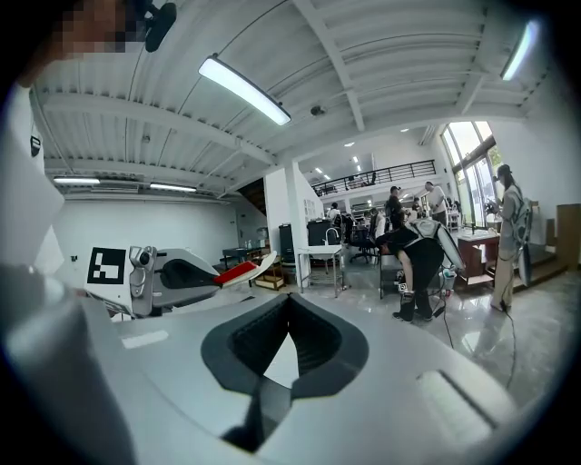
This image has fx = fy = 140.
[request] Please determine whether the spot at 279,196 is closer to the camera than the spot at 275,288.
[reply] no
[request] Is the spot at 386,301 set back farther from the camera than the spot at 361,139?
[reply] no
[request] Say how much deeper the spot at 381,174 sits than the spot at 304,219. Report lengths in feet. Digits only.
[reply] 10.9
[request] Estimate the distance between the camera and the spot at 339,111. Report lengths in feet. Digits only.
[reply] 5.5
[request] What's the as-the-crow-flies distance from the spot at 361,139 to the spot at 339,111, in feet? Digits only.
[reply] 2.2
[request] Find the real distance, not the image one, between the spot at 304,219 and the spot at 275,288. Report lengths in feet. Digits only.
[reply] 5.2
